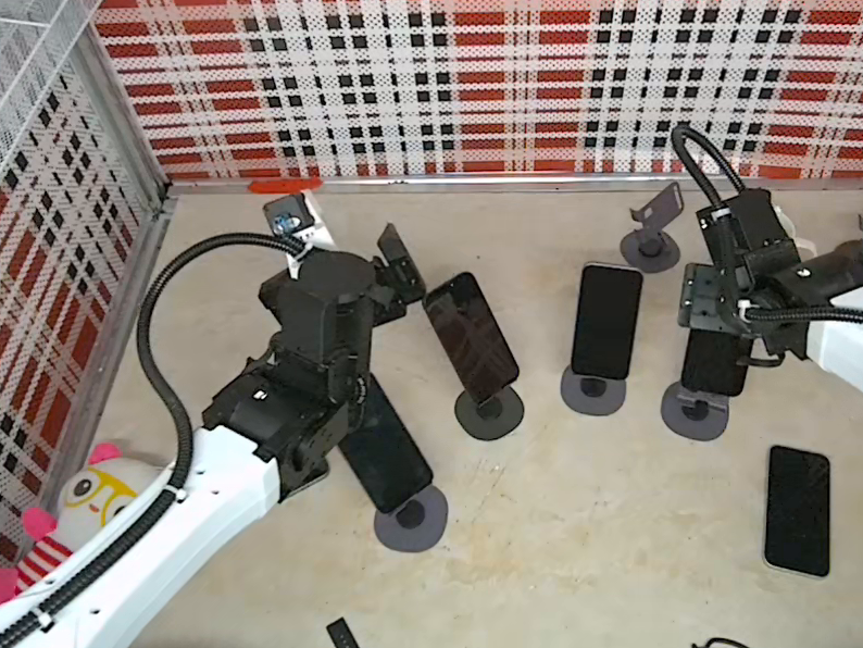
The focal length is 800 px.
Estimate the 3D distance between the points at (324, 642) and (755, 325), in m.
0.549
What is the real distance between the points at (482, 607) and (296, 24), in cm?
76.2
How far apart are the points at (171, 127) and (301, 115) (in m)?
0.195
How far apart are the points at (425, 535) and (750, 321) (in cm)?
46.0
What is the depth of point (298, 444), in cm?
55.8
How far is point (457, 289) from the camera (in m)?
0.915
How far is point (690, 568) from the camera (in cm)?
87.2
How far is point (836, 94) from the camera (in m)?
1.162
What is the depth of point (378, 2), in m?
1.040
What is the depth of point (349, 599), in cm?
84.9
